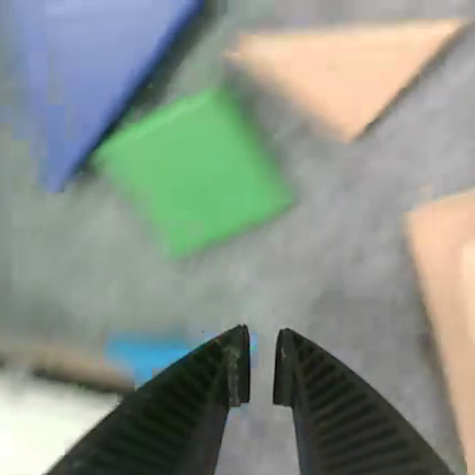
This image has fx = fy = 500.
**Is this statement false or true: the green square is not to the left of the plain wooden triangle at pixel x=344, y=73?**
False

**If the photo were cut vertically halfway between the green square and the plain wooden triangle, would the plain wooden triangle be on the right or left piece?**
Right

